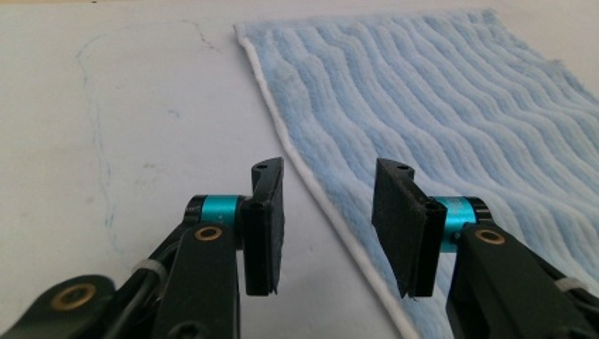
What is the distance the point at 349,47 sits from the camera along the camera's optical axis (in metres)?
0.229

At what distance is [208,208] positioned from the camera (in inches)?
3.07

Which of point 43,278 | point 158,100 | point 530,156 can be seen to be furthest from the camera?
point 530,156

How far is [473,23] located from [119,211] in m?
0.337

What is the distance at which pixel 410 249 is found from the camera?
3.07 inches

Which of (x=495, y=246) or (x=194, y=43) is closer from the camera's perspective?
(x=495, y=246)

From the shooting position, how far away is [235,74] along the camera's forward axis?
0.614ft

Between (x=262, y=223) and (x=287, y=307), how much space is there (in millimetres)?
57

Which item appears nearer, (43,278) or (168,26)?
(43,278)

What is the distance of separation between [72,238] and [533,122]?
27.6cm

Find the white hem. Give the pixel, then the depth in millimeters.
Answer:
[329,208], 143 millimeters

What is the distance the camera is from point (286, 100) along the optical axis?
7.13 inches

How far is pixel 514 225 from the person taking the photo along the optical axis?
6.16 inches

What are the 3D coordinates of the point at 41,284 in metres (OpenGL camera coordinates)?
(-0.089, -0.040, -0.105)

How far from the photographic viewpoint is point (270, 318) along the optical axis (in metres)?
0.111

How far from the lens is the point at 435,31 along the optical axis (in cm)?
27.0

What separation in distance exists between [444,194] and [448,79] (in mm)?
110

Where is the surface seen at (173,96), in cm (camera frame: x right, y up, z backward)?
(-6.9, 4.0, -16.7)
